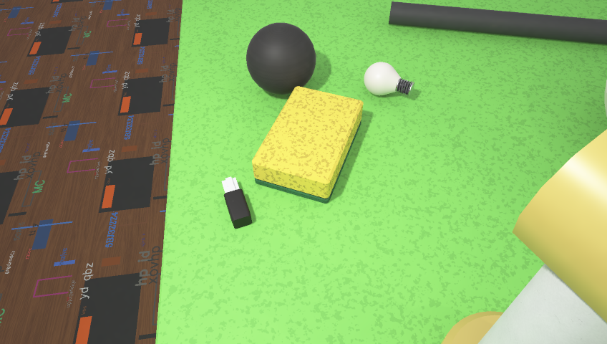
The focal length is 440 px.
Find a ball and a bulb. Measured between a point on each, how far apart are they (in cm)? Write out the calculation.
Ball: at (280, 58), depth ≈ 39.1 cm
Bulb: at (386, 80), depth ≈ 41.5 cm
Gap in the image plane ≈ 9.9 cm
Depth gap = 41.5 - 39.1 = 2.4 cm
Distance = sqrt(gap in the image plane^2 + depth gap^2) = sqrt(9.9^2 + 2.4^2) = 10.2 cm
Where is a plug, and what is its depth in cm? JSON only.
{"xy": [236, 203], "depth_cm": 34.1}
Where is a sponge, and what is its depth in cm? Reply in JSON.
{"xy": [308, 144], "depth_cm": 35.8}
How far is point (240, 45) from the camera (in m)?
0.50
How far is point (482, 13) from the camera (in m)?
0.48
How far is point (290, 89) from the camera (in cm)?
41.6
